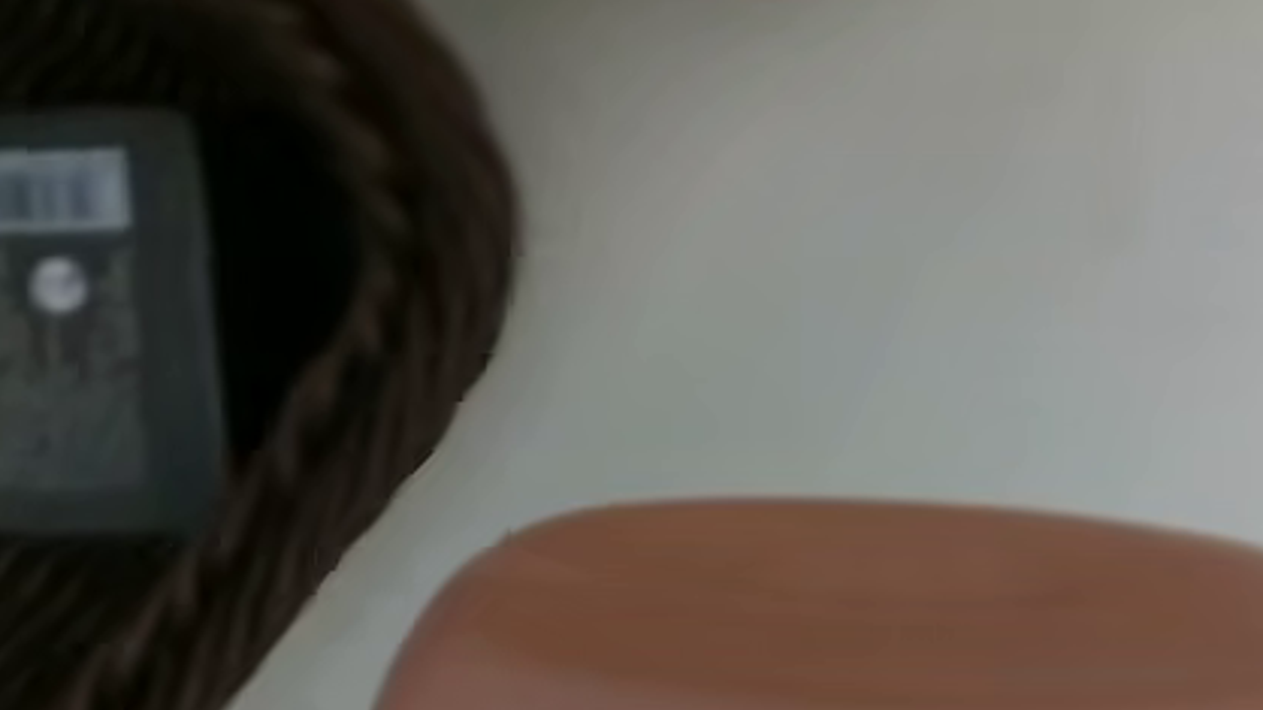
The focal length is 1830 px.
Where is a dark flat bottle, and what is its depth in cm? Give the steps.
Location: (19, 327)
Edges: (31, 116), (31, 533)
Span in pixels = 533 - 116 = 417 px
Physical span ≈ 5.7 cm
Distance = focal length × physical span / span in pixels = 1830 × 5.7 / 417 = 25.0 cm
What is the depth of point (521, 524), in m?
0.312
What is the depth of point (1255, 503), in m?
0.294
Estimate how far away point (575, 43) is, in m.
0.298
